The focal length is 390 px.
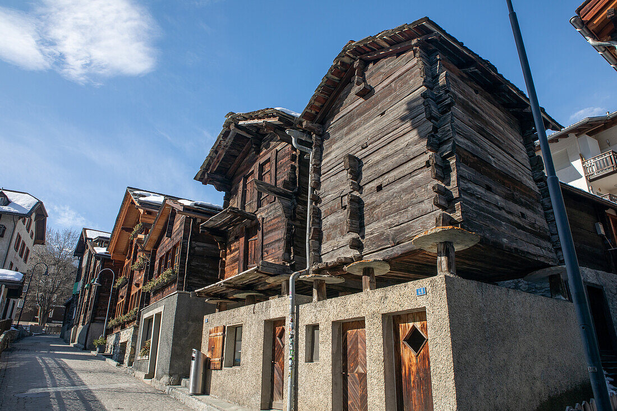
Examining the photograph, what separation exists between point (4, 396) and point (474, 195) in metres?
12.8

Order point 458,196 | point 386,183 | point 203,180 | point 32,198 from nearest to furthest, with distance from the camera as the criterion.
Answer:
1. point 458,196
2. point 386,183
3. point 203,180
4. point 32,198

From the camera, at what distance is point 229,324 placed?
12.3 m

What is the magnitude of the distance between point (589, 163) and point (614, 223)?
24.4 feet

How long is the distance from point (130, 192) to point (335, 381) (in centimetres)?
2210

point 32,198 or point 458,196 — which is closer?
point 458,196

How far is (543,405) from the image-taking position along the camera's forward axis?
704 centimetres

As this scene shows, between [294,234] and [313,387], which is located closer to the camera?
[313,387]

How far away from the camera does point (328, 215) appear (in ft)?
33.6

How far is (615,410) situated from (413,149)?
6.23 m

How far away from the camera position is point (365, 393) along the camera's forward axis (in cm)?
772

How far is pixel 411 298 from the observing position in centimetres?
679

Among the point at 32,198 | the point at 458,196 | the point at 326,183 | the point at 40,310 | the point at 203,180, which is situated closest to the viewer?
the point at 458,196

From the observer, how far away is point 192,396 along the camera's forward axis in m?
12.1

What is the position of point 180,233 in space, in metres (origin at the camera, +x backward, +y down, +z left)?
(-17.36, 1.24, 5.66)

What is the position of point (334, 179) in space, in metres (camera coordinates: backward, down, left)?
(-10.50, -0.69, -0.70)

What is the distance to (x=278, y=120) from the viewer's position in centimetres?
1384

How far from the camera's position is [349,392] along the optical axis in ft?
26.3

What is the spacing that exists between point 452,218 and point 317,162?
5.02 meters

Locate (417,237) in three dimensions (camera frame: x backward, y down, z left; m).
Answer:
(-7.05, 0.57, -1.95)

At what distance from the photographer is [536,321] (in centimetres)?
776

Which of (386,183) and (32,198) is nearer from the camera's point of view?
(386,183)

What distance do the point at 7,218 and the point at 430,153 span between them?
1721 inches
